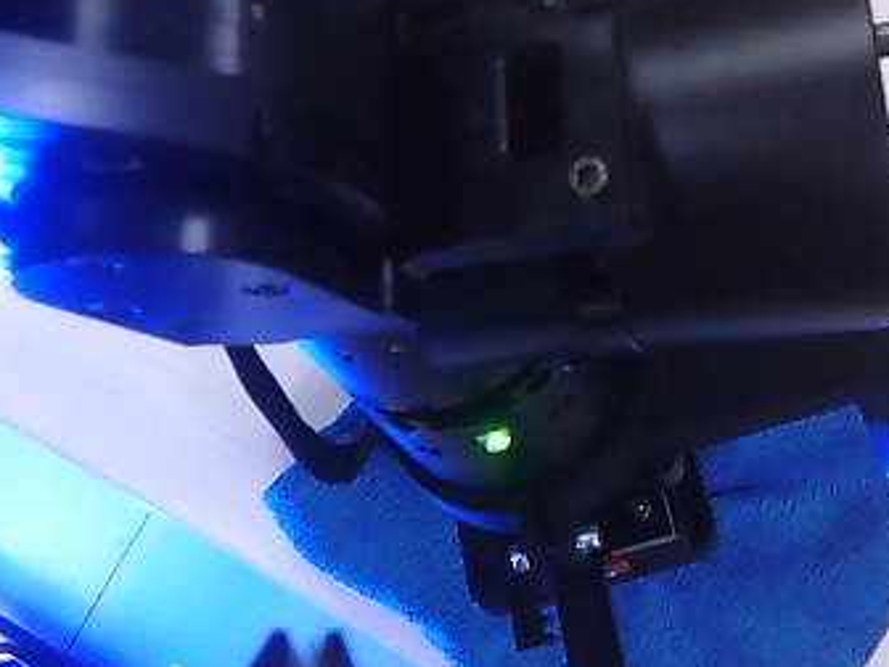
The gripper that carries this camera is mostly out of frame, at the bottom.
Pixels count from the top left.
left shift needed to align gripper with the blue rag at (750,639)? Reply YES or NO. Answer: NO.
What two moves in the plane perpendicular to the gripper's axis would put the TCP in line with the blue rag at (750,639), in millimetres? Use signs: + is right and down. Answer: [97, 197]
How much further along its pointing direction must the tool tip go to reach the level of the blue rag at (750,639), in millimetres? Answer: 155
